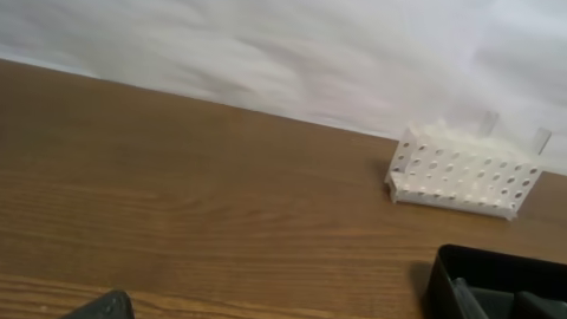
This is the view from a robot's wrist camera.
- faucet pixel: Faucet not visible.
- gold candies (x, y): Not found.
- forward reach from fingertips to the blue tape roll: Not in view.
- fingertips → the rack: 43 cm.
